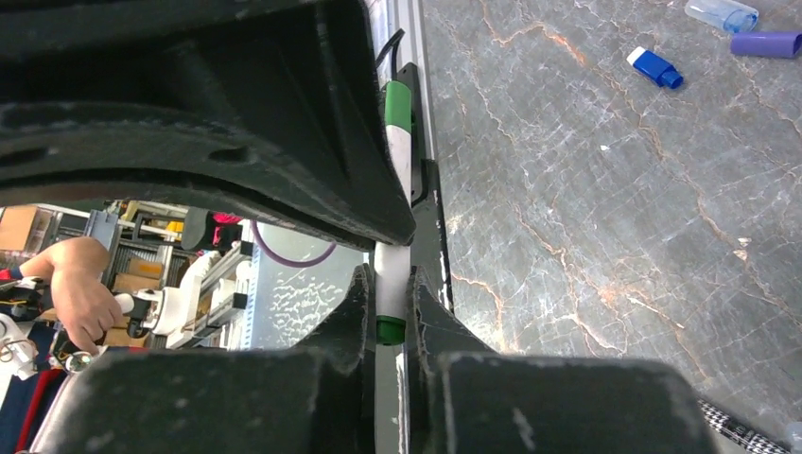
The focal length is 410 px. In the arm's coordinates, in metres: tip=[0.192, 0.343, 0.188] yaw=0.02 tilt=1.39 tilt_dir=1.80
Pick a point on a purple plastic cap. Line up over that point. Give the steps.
Purple plastic cap: pixel (777, 44)
Going straight down, the gripper lands at: (608, 330)
Error right in the picture ≈ 0.123 m
Error up in the picture ≈ 0.136 m
Picture right, in the arm's axes = (cos(yaw), sin(yaw)) = (cos(0.02), sin(0.02)) = (1.000, 0.020)
Picture up, in the arm's axes = (-sin(yaw), cos(yaw)) = (-0.020, 1.000)
Move = error right × picture right + error up × picture up = 0.123 × (1.000, 0.020) + 0.136 × (-0.020, 1.000) = (0.120, 0.138) m
New position = tip + move = (0.192, 0.343) + (0.120, 0.138) = (0.312, 0.481) m
Distance to move = √(0.120² + 0.138²) = 0.183 m
Lined up before moving (within 0.02 m)? 0.183 ≥ 0.02, so no
